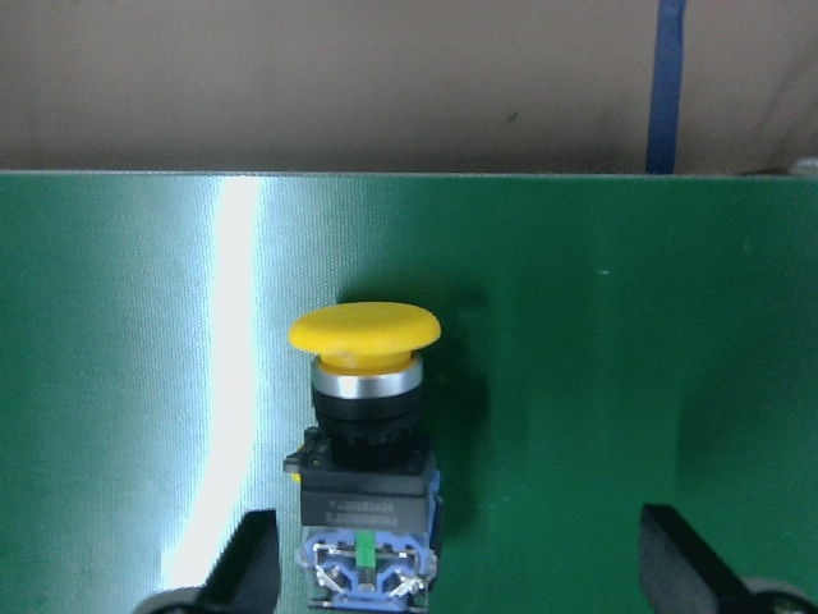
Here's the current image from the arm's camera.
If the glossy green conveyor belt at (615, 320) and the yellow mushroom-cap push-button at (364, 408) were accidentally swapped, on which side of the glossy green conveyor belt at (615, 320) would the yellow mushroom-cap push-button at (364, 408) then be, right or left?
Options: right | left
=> right
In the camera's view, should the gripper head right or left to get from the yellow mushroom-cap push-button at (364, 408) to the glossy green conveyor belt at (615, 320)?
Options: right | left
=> right
